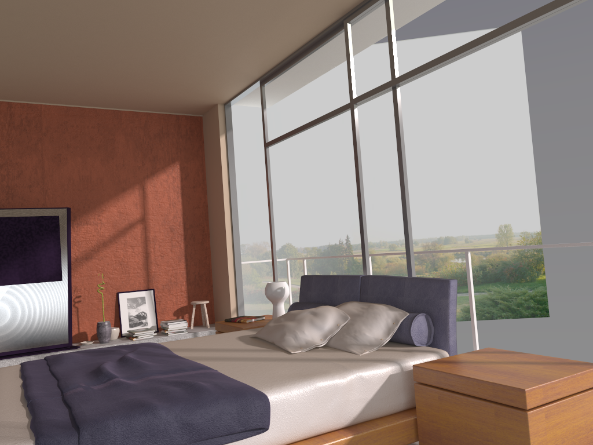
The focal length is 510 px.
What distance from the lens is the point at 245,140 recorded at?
24.2 meters

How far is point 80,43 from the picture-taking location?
4606 mm

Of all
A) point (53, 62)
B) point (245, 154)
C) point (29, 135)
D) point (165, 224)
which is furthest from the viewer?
point (245, 154)

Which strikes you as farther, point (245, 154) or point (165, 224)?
point (245, 154)

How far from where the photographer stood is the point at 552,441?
6.71 feet

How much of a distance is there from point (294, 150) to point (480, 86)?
8.71m

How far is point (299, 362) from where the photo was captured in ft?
9.03

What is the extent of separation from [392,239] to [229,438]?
21.3m

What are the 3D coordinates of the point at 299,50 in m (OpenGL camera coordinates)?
(0.03, 1.70, -5.06)

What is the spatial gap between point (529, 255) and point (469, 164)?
15.2ft

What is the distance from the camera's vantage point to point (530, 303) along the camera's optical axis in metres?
21.9

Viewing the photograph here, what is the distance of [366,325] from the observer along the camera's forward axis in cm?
304

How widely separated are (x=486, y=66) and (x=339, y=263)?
427 inches

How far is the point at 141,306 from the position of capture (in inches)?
255

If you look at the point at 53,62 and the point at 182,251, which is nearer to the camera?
the point at 53,62

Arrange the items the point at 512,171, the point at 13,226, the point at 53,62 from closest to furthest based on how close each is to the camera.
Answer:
the point at 53,62
the point at 13,226
the point at 512,171

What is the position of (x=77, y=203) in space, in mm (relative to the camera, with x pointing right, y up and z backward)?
(-2672, 237, -6261)

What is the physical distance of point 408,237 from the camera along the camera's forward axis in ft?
12.8

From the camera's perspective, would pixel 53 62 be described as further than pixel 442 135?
No

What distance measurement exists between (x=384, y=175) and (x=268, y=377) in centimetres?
2122

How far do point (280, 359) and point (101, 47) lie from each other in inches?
136

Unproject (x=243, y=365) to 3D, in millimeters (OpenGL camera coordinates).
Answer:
(-285, -771, -2761)

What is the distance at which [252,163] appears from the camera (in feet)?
79.0
